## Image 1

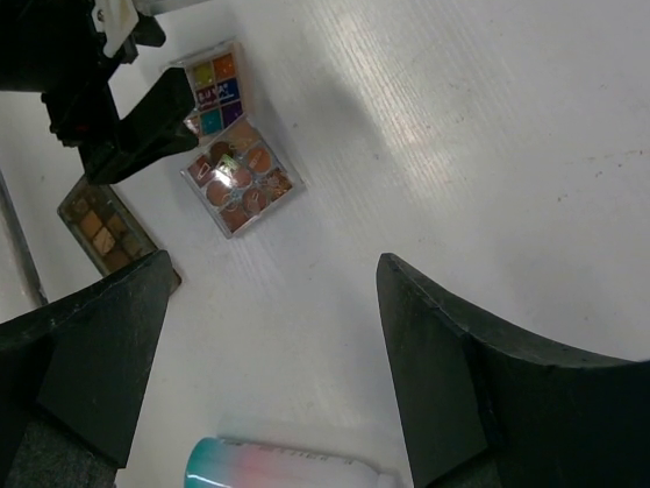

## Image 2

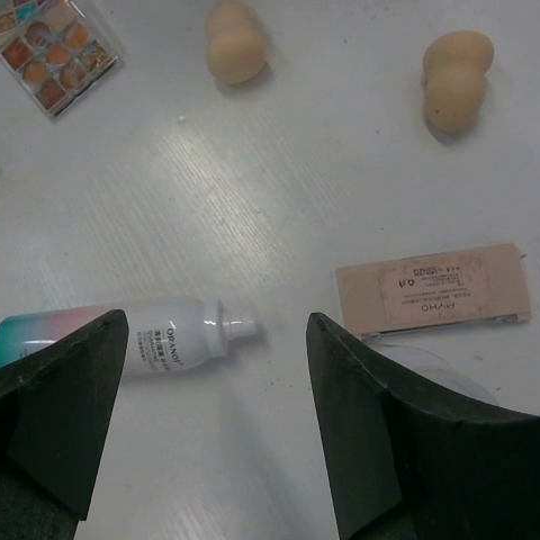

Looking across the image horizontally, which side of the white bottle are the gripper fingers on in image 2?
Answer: right
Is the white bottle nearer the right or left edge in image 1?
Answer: left
